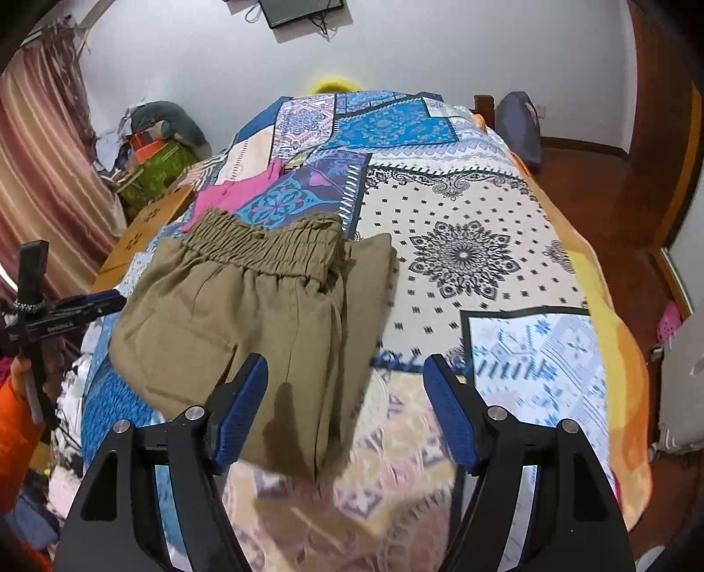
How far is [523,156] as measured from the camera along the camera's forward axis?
1019mm

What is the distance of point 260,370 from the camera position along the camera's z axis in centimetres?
10.4

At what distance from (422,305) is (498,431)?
0.153m

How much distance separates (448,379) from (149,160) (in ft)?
5.829

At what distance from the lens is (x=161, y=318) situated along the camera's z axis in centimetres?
18.3

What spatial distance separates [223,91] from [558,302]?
5.955 feet

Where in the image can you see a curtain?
(40, 176)

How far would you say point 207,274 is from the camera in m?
0.203

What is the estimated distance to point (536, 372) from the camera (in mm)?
155

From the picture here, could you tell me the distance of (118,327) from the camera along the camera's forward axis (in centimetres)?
18.4

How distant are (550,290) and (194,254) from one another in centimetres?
32.1

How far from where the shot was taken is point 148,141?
1185 mm

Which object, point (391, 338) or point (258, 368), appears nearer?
point (258, 368)

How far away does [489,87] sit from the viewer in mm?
1040

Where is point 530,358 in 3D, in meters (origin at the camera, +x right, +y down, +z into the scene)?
(0.138, 0.050, 0.163)

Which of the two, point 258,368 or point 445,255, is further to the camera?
point 445,255

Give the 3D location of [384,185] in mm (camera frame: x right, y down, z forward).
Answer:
(50, -131, 315)

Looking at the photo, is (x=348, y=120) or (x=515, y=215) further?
(x=348, y=120)
